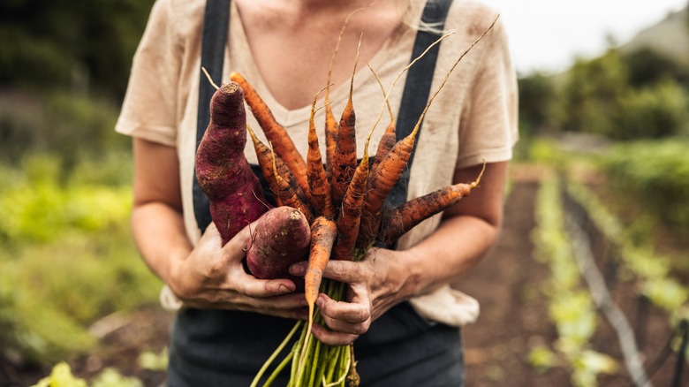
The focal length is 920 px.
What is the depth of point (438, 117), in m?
1.068
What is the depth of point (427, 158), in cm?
107.3
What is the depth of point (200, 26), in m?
1.076
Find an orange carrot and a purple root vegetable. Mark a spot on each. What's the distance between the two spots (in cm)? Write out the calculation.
Orange carrot: pixel (396, 164), depth: about 98.3 cm
Purple root vegetable: pixel (228, 165), depth: about 96.9 cm
Gap in the image plane: about 17.7 cm
Depth gap = 98.3 - 96.9 = 1.4 cm
Total distance = sqrt(gap in the image plane^2 + depth gap^2) = sqrt(17.7^2 + 1.4^2) = 17.8 cm
